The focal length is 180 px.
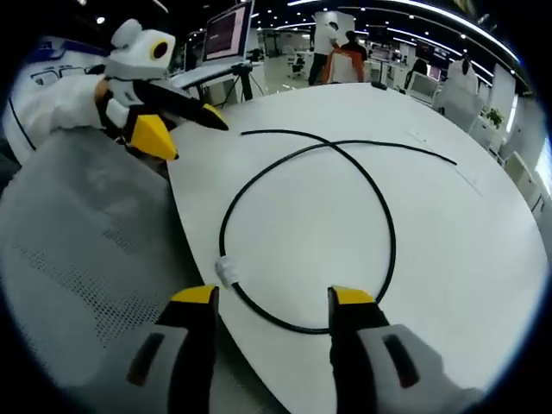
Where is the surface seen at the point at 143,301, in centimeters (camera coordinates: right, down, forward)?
(-14.4, 10.1, 14.0)

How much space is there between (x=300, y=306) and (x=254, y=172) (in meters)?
0.21

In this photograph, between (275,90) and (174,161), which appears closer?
(174,161)

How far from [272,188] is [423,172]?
0.31 m

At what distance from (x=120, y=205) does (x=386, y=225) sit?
358 mm

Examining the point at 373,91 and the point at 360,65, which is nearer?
the point at 373,91

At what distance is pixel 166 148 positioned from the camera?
112mm

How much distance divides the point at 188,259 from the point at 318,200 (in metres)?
0.21

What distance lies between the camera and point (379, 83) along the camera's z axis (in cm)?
71.0

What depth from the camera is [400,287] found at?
0.16 metres

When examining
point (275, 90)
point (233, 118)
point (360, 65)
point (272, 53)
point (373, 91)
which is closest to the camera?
point (233, 118)

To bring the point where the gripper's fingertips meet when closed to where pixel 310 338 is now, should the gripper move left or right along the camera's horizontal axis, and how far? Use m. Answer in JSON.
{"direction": "right", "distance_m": 0.029}

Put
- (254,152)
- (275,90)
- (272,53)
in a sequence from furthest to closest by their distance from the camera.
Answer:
(272,53) → (275,90) → (254,152)

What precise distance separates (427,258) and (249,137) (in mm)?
392

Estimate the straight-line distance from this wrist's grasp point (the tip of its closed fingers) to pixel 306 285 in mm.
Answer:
60

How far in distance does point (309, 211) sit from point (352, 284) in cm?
10.7

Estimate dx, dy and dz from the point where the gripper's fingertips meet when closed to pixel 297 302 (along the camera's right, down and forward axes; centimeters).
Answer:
(1.7, 3.2, 3.9)

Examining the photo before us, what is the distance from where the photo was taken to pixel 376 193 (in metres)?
0.25

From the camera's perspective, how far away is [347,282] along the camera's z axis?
0.563ft

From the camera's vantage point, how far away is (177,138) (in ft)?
1.39

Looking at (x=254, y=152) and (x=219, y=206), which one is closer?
(x=219, y=206)

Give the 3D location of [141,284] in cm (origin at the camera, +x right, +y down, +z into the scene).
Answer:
(-15.3, 8.6, 15.3)

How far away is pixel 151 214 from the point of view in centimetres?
22.9

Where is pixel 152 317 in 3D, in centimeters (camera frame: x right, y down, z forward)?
(-13.2, 11.7, 13.5)

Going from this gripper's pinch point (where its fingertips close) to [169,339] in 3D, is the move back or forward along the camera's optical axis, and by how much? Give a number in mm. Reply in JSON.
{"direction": "back", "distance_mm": 78}

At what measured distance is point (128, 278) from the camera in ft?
0.46

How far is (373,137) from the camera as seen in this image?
1.150 feet
